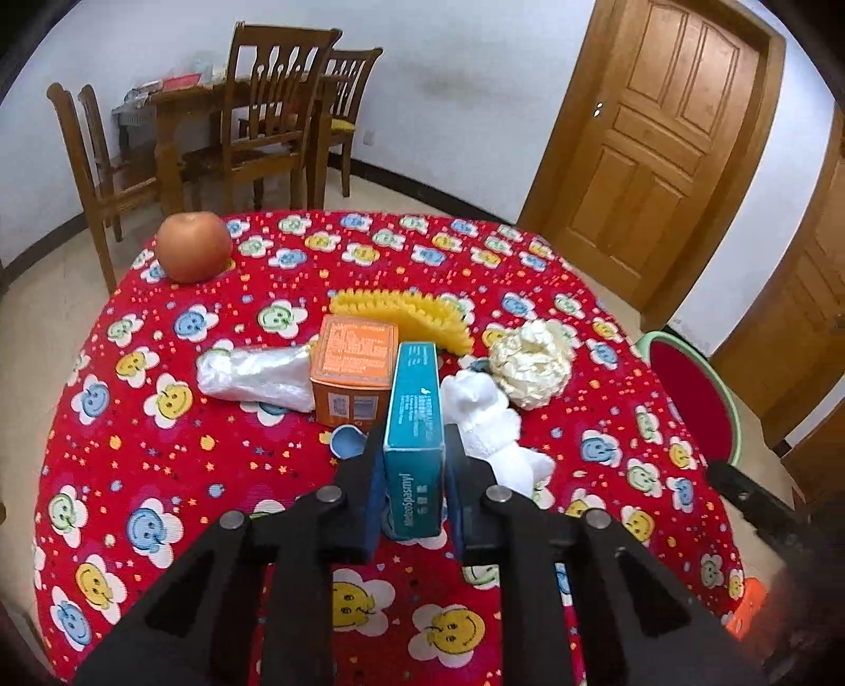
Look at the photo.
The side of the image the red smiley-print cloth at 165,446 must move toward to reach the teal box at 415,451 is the right.
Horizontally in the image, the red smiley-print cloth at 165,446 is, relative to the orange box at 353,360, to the left.
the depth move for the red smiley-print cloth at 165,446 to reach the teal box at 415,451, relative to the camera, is closer
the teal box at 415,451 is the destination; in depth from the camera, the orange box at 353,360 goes closer
